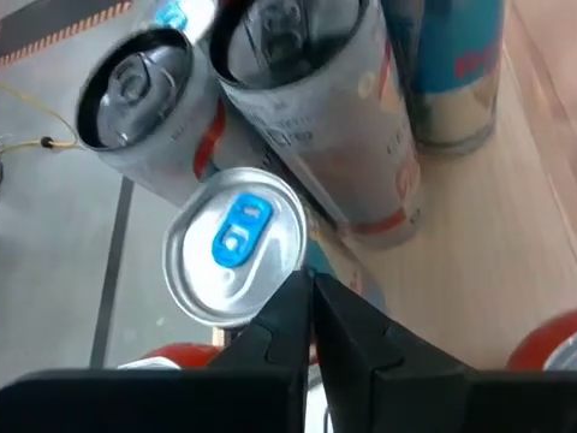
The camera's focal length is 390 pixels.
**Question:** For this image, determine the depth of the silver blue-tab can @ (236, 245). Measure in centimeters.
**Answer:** about 12 cm

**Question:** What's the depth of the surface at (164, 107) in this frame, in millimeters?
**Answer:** about 130 mm

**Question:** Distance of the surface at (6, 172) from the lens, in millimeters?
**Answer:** about 2154 mm

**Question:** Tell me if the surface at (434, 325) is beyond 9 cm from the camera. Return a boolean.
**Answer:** true

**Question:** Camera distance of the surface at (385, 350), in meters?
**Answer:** about 0.06 m

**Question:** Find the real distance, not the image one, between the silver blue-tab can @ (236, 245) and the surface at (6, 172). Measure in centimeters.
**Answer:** about 260 cm

